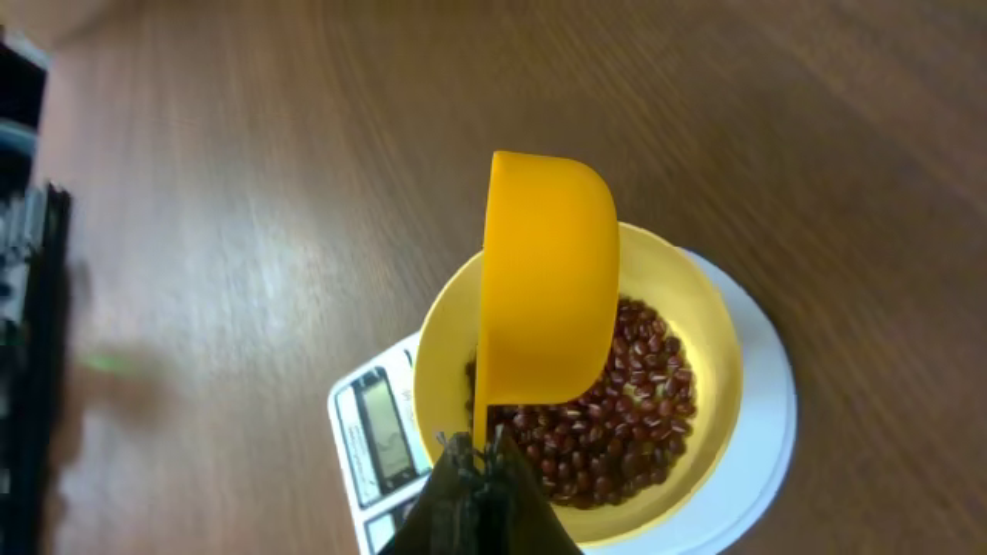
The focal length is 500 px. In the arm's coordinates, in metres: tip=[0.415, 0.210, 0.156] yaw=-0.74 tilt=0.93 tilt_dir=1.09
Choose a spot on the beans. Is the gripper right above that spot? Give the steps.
Beans: at (626, 403)
Going straight down, the gripper lands at: (584, 492)
Gap right in the picture: about 0.019 m
Gap up in the picture: about 0.034 m
Picture right, in the arm's axes = (cos(yaw), sin(yaw)) = (cos(-0.74), sin(-0.74)) = (0.738, -0.674)
Picture up, in the arm's axes = (-sin(yaw), cos(yaw)) = (0.674, 0.738)
Move = gap right * picture right + gap up * picture up = 0.019 * (0.738, -0.674) + 0.034 * (0.674, 0.738) = (0.037, 0.012) m
New position = tip + move = (0.415, 0.210) + (0.037, 0.012) = (0.452, 0.222) m
Distance to move = sqrt(0.037^2 + 0.012^2) = 0.039 m
Lined up (within 0.02 m)? 0.039 >= 0.02, so no
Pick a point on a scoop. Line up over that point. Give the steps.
Scoop: at (549, 278)
Going straight down, the gripper lands at: (584, 492)
Gap right in the picture: about 0.015 m (measured in the arm's xy plane; from this camera angle, the point appears left of the landing spot)
Gap up in the picture: about 0.034 m
Picture right, in the arm's axes = (cos(yaw), sin(yaw)) = (cos(-0.74), sin(-0.74)) = (0.738, -0.674)
Picture up, in the arm's axes = (-sin(yaw), cos(yaw)) = (0.674, 0.738)
Move = gap right * picture right + gap up * picture up = 0.015 * (0.738, -0.674) + 0.034 * (0.674, 0.738) = (0.034, 0.015) m
New position = tip + move = (0.415, 0.210) + (0.034, 0.015) = (0.449, 0.225) m
Distance to move = sqrt(0.034^2 + 0.015^2) = 0.037 m
Lined up already (within 0.02 m)? 0.037 >= 0.02, so no
